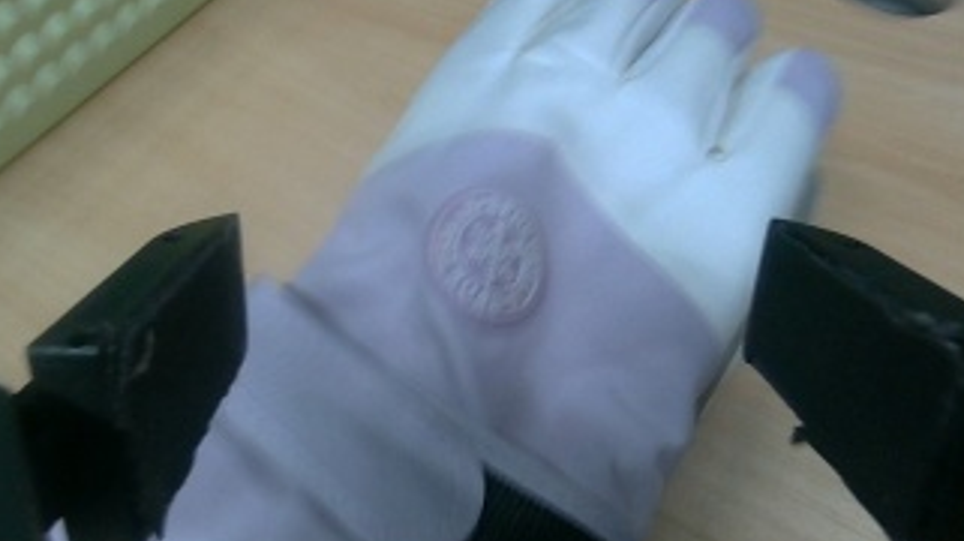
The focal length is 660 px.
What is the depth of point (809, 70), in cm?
17.5
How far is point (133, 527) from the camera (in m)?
0.069
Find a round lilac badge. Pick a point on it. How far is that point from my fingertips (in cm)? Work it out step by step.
Where the fingertips would meet: at (483, 263), depth ≈ 11.2 cm
Round lilac badge: at (485, 256), depth ≈ 14.4 cm
Forward = object depth − fingertip depth = 14.4 − 11.2 = 3.2 cm
Right of the fingertips ≈ 0.3 cm
Down from the fingertips ≈ 0.1 cm
Total distance = √(forward² + right² + down²) = √(3.2² + 0.3² + 0.1²) = 3.2 cm
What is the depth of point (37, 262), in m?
0.244
